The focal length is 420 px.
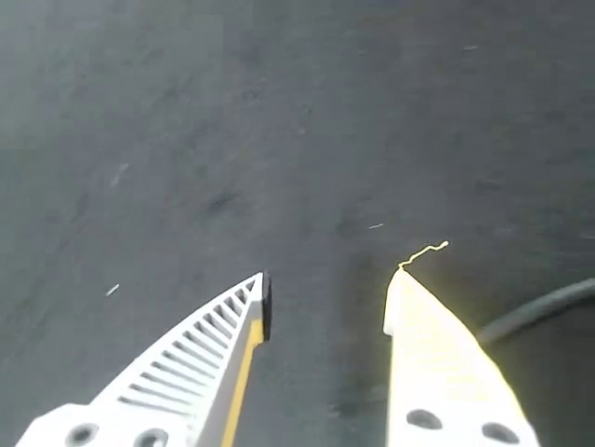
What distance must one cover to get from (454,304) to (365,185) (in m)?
0.05

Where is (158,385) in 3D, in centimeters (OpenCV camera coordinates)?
(-2.6, 3.3, 8.4)

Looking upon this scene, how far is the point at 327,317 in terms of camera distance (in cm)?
15.7

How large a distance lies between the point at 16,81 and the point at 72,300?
0.460 ft

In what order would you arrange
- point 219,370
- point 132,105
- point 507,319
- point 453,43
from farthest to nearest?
point 132,105
point 453,43
point 507,319
point 219,370

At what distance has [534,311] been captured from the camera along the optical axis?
0.14 meters

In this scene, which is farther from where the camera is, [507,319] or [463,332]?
[507,319]

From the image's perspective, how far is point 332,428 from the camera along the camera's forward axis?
147mm

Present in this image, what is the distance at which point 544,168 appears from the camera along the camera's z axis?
148 millimetres

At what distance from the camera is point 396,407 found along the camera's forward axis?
0.259ft

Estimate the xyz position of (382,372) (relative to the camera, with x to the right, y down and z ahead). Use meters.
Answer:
(0.033, 0.053, 0.147)

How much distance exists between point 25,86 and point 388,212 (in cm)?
21.7

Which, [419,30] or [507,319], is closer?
[507,319]

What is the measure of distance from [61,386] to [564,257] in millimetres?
202

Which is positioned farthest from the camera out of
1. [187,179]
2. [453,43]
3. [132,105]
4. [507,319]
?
[132,105]

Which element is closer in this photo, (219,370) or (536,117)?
(219,370)

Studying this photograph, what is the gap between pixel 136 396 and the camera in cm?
8.1

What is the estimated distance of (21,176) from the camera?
0.731ft

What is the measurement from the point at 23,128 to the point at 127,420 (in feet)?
0.70

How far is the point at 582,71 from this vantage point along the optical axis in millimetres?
152

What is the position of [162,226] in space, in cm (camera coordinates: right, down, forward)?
(-5.6, 0.4, 18.9)

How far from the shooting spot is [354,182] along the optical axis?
0.548 ft

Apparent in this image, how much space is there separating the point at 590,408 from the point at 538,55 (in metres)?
0.12
